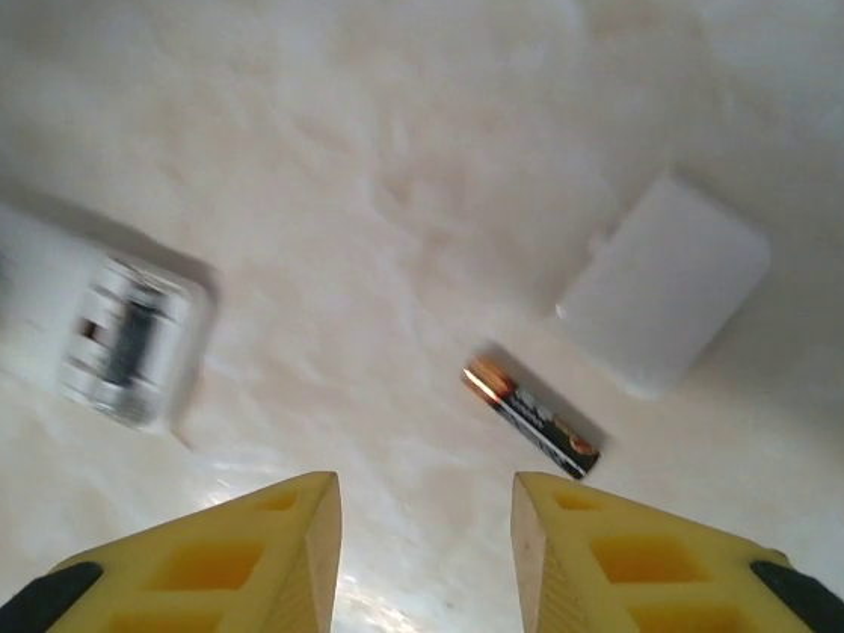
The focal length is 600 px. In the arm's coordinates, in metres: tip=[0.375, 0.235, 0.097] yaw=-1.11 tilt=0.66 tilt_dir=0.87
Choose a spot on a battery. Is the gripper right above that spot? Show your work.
Battery: at (533, 414)
Going straight down, the gripper lands at: (510, 438)
Offset right in the picture ≈ 0.008 m
Offset up in the picture ≈ 0.008 m
Picture right, in the arm's axes = (cos(yaw), sin(yaw)) = (cos(-1.11), sin(-1.11)) = (0.445, -0.896)
Picture up, in the arm's axes = (-sin(yaw), cos(yaw)) = (0.896, 0.445)
Move = offset right · picture right + offset up · picture up = 0.008 · (0.445, -0.896) + 0.008 · (0.896, 0.445) = (0.011, -0.004) m
New position = tip + move = (0.375, 0.235) + (0.011, -0.004) = (0.386, 0.231) m
Distance to move = √(0.011² + (-0.004)²) = 0.012 m
Lined up (within 0.02 m)? 0.012 < 0.02, so yes
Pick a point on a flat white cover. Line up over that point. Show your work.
Flat white cover: at (666, 283)
Going straight down, the gripper lands at: (510, 438)
Offset right in the picture ≈ 0.045 m
Offset up in the picture ≈ 0.044 m
Picture right, in the arm's axes = (cos(yaw), sin(yaw)) = (cos(-1.11), sin(-1.11)) = (0.445, -0.896)
Picture up, in the arm's axes = (-sin(yaw), cos(yaw)) = (0.896, 0.445)
Move = offset right · picture right + offset up · picture up = 0.045 · (0.445, -0.896) + 0.044 · (0.896, 0.445) = (0.059, -0.021) m
New position = tip + move = (0.375, 0.235) + (0.059, -0.021) = (0.434, 0.214) m
Distance to move = √(0.059² + (-0.021)²) = 0.063 m
Lined up to begin with (within 0.02 m)? 0.063 ≥ 0.02, so no
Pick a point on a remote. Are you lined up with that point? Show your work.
Remote: at (91, 331)
Going straight down, the gripper lands at: (510, 438)
Offset right in the picture ≈ -0.137 m
Offset up in the picture ≈ 0.034 m
Picture right, in the arm's axes = (cos(yaw), sin(yaw)) = (cos(-1.11), sin(-1.11)) = (0.445, -0.896)
Picture up, in the arm's axes = (-sin(yaw), cos(yaw)) = (0.896, 0.445)
Move = offset right · picture right + offset up · picture up = -0.137 · (0.445, -0.896) + 0.034 · (0.896, 0.445) = (-0.031, 0.138) m
New position = tip + move = (0.375, 0.235) + (-0.031, 0.138) = (0.344, 0.373) m
Distance to move = √((-0.031)² + 0.138²) = 0.141 m
Lined up (within 0.02 m)? 0.141 ≥ 0.02, so no
